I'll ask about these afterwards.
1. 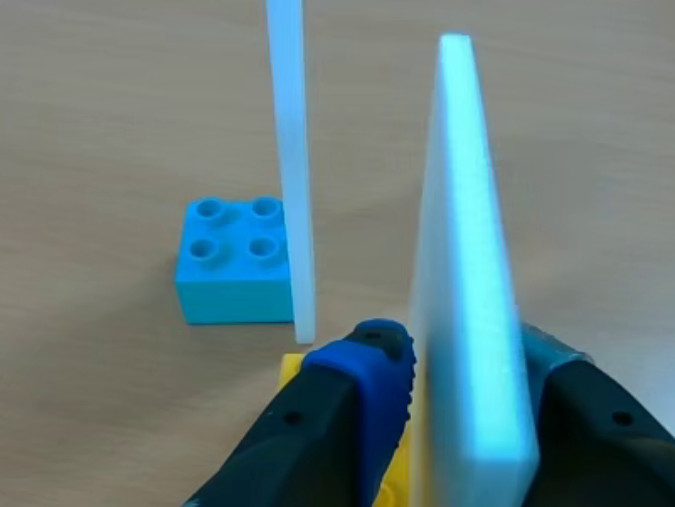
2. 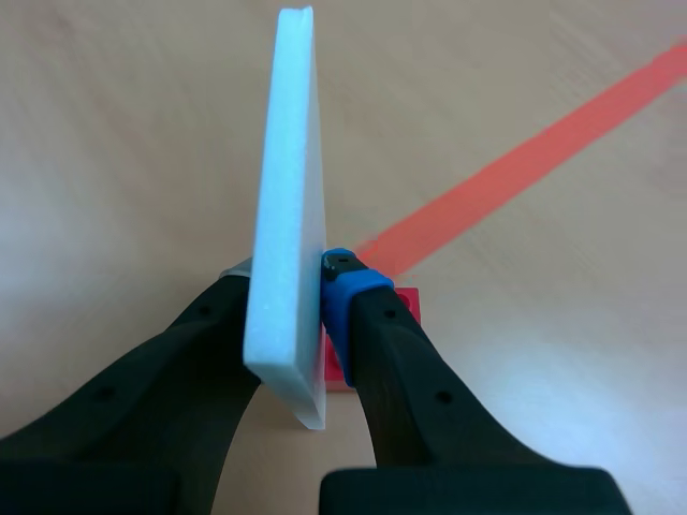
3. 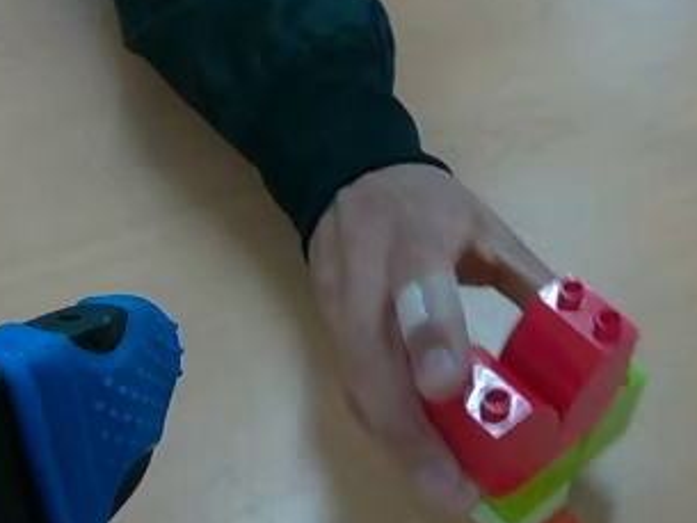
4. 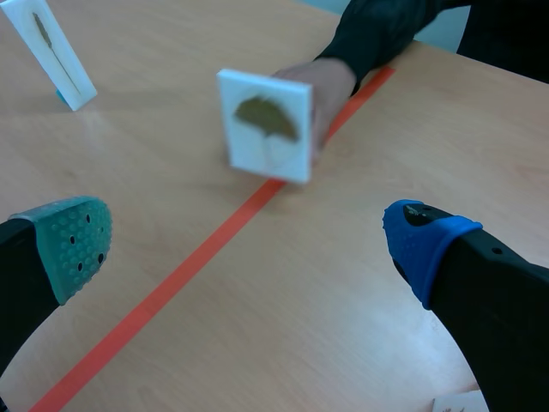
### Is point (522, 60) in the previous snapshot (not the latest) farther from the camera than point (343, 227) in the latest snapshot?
Yes.

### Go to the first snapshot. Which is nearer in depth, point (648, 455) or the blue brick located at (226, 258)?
Point (648, 455).

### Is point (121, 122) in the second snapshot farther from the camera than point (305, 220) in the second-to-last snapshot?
No.

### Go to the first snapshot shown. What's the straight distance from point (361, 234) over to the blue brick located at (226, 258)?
~5.8 cm.

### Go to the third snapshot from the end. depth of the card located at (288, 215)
~7.2 cm.

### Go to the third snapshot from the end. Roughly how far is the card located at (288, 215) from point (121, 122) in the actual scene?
~17.9 cm.

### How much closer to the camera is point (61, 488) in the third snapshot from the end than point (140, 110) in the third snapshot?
45.1 cm.

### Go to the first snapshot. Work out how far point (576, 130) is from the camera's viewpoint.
~26.0 cm.

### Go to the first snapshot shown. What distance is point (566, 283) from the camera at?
~20.5 cm.

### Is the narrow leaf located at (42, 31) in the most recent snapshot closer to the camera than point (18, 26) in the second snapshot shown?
No.

